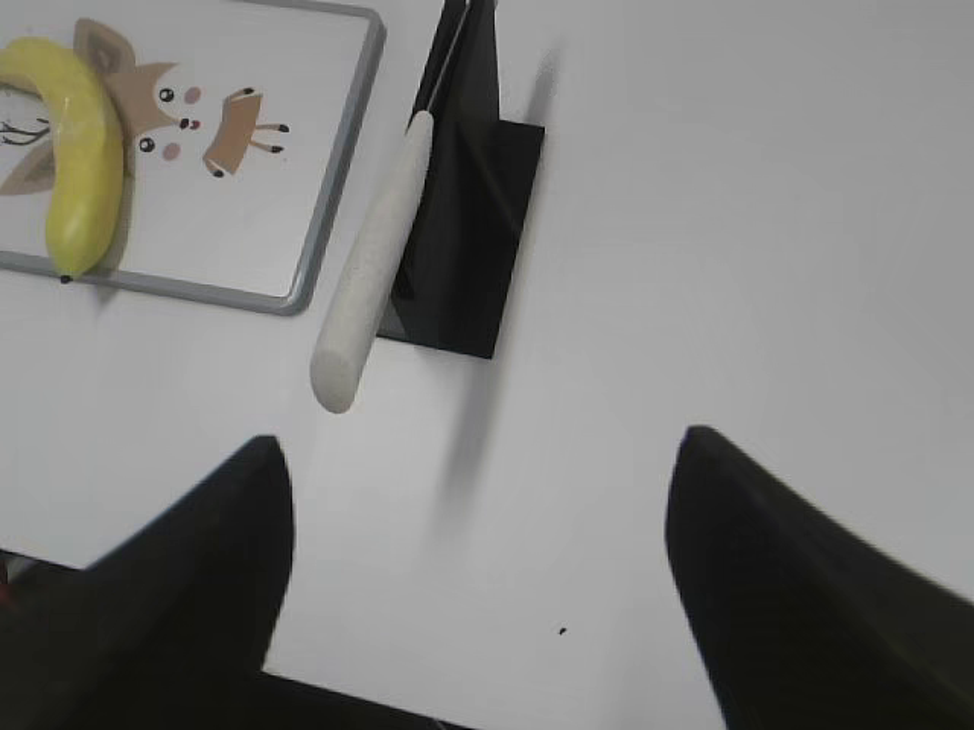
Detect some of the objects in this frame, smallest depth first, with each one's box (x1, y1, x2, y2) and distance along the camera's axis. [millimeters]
- white cylindrical roller: [310, 111, 434, 414], 276 mm
- black metal stand: [379, 0, 545, 357], 408 mm
- yellow banana: [0, 38, 123, 280], 423 mm
- gray rimmed tray: [0, 0, 385, 315], 475 mm

